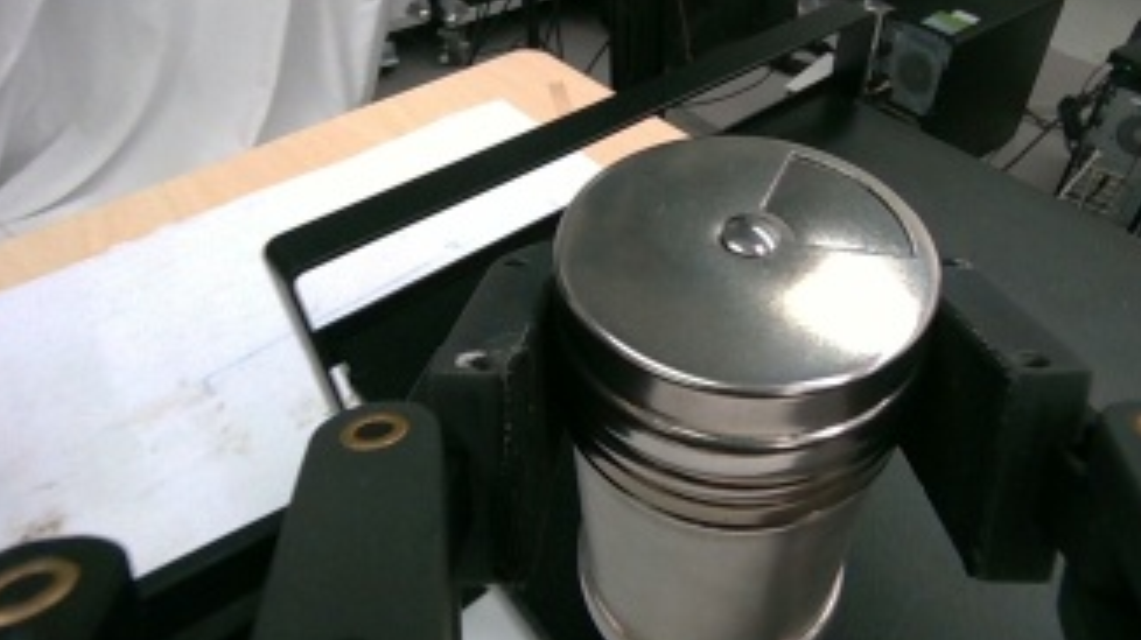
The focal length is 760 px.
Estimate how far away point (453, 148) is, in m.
0.523
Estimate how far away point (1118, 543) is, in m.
0.061
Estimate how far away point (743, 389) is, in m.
0.067
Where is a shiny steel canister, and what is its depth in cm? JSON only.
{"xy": [750, 260], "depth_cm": 8.0}
